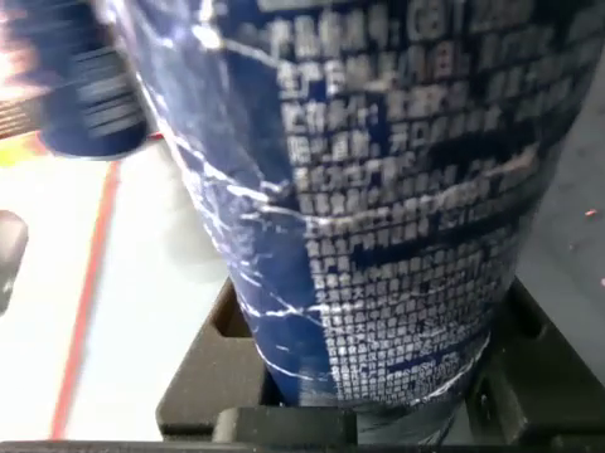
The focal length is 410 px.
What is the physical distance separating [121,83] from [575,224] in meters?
0.25

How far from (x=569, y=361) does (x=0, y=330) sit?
50.8 centimetres

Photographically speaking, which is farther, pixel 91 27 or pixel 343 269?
pixel 91 27

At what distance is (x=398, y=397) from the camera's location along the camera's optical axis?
7.1 centimetres

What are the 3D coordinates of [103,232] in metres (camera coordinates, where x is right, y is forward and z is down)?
(-0.146, 0.317, 0.004)

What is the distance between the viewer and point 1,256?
1.541 ft

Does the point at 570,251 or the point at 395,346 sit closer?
the point at 395,346

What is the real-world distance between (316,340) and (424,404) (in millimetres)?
29

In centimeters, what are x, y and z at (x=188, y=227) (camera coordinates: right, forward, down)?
(-8.1, 30.2, 0.0)

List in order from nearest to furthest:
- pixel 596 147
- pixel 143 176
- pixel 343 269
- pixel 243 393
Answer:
pixel 343 269
pixel 243 393
pixel 596 147
pixel 143 176

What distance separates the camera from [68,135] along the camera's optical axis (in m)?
0.21

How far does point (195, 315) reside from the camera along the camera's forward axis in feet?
0.82

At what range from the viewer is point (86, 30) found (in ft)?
0.64

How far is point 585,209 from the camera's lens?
8.11 inches

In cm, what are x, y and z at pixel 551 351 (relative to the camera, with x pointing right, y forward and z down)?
(4.9, 7.6, 2.4)

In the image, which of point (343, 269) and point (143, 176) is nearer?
point (343, 269)

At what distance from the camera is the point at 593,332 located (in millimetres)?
204

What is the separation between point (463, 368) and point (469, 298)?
0.02m

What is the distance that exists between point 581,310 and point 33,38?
0.990 ft

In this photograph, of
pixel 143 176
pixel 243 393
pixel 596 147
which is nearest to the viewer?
pixel 243 393

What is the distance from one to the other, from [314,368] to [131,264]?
0.801 feet

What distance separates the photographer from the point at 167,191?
332mm

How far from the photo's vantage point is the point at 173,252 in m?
0.29
